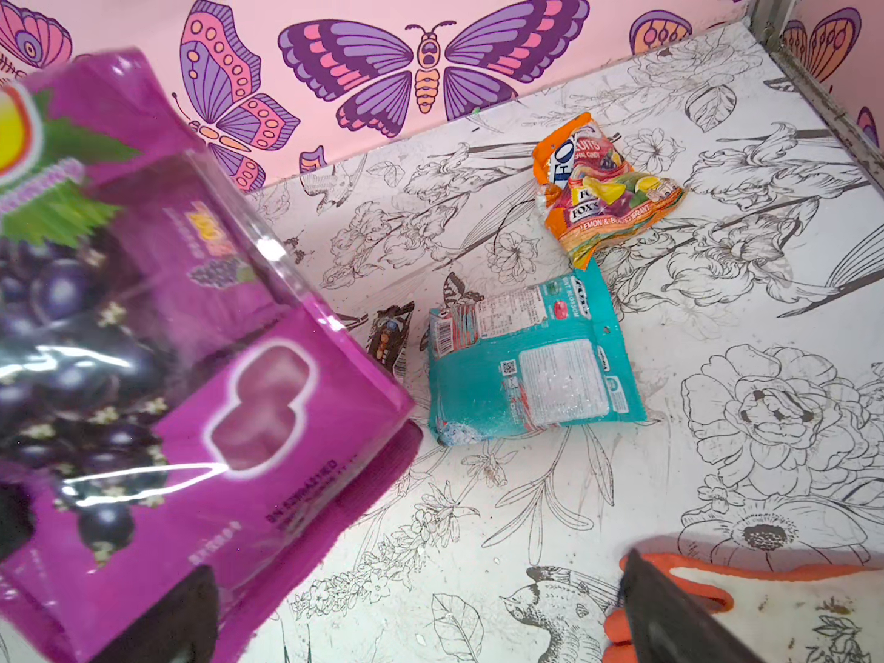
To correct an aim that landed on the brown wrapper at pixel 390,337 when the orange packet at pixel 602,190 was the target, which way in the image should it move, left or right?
Right
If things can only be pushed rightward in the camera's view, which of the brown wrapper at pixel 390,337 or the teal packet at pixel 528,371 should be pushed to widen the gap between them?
The teal packet
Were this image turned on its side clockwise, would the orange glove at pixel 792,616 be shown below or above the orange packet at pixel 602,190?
Below
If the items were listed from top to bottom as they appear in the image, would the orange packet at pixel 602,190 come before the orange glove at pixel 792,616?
Yes
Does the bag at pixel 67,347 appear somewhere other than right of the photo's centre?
Yes
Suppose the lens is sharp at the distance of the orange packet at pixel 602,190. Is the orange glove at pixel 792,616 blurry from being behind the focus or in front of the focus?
In front of the focus
